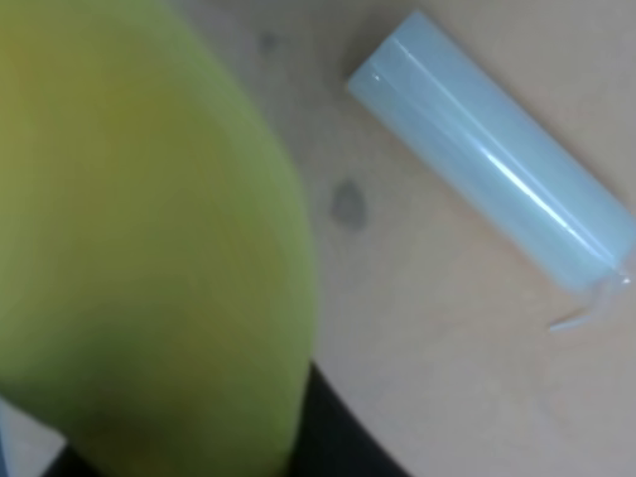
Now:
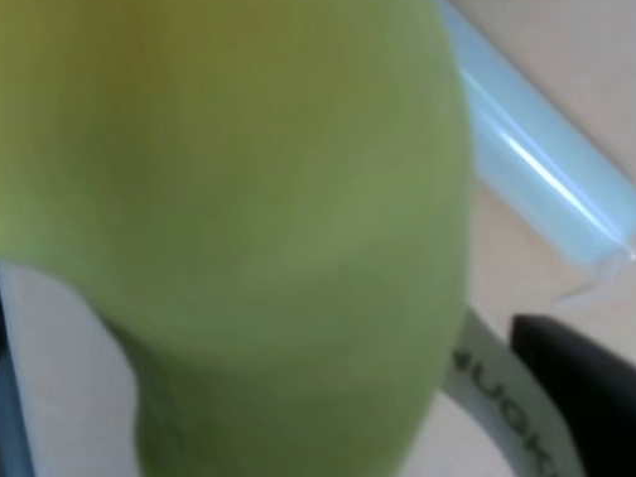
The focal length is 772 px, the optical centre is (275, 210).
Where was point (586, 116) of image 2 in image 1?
[576, 137]
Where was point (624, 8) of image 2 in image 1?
[612, 25]
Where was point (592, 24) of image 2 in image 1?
[580, 43]
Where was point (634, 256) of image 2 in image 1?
[627, 280]
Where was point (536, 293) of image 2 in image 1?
[529, 319]
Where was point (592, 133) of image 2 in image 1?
[583, 154]
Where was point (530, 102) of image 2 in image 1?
[519, 125]
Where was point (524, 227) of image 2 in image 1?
[515, 252]
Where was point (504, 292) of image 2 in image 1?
[495, 318]
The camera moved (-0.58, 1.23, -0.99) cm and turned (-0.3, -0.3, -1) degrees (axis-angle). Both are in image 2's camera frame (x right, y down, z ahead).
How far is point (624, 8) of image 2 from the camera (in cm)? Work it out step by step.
In image 1: (612, 25)
Lens distortion: small
With the camera's turn undone = (612, 25) rotated by (0.3, 0.3, 1) degrees = (620, 26)
Parallax in y = 26 - 8 = 18 px
Pixels from centre = 26 - 210 = -184 px
Depth = (focal length × move down - pixels from centre × move ahead) / parallax = (772 × 1.23 - (-184) × (-0.99)) / 18 = (949.56 - 182.16) / 18 = 767.4 / 18 = 42.6 cm
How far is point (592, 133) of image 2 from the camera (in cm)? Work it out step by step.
In image 1: (583, 154)
Lens distortion: small
With the camera's turn undone = (583, 154) rotated by (0.3, 0.3, 1) degrees = (589, 155)
Parallax in y = 155 - 133 = 22 px
Pixels from centre = 155 - 210 = -55 px
Depth = (focal length × move down - pixels from centre × move ahead) / parallax = (772 × 1.23 - (-55) × (-0.99)) / 22 = (949.56 - 54.45) / 22 = 895.11 / 22 = 40.7 cm
